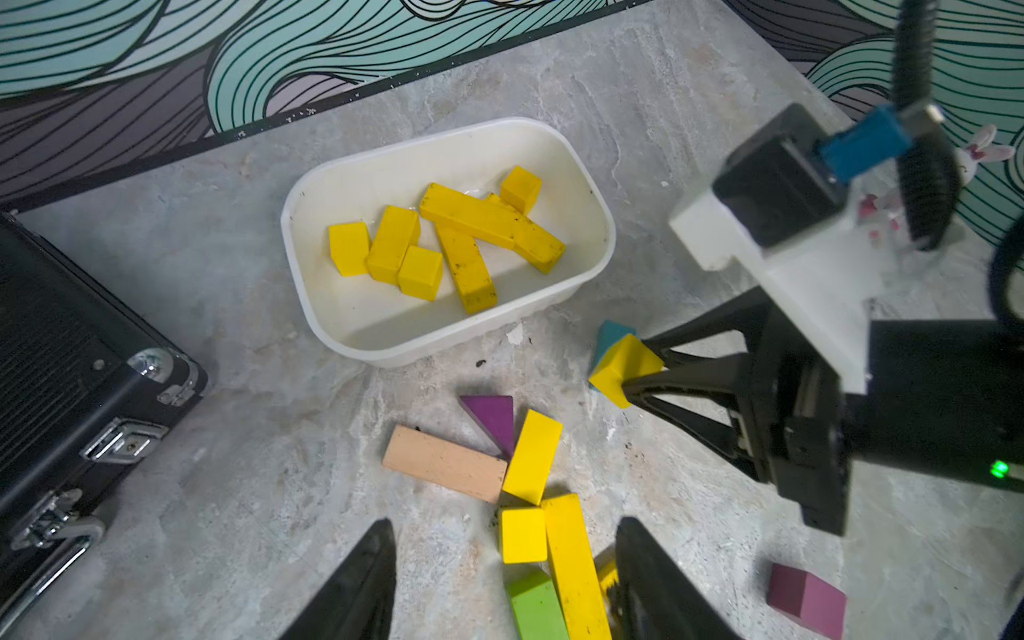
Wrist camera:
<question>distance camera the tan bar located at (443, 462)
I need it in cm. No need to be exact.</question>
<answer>27 cm</answer>
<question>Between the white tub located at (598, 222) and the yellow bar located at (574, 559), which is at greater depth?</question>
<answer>The white tub</answer>
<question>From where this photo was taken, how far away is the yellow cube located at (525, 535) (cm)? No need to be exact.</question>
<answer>24 cm</answer>
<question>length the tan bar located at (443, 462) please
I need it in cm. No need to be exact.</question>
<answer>9 cm</answer>
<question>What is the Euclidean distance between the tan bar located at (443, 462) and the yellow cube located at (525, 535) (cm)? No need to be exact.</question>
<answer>7 cm</answer>
